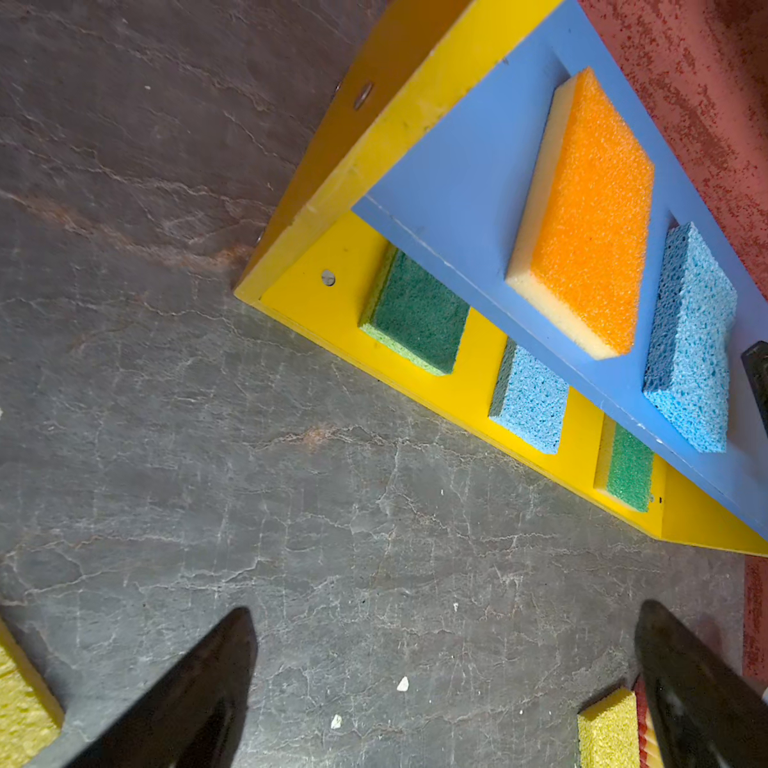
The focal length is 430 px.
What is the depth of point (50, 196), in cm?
20.7
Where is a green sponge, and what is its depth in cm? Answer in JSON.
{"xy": [414, 318], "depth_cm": 29.5}
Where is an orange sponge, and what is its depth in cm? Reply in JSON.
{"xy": [580, 246], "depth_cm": 19.1}
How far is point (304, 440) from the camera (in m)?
0.269
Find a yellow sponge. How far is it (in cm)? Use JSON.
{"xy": [610, 718], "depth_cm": 40.1}
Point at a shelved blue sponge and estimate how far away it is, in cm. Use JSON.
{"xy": [696, 305], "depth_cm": 27.2}
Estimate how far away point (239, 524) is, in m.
0.241
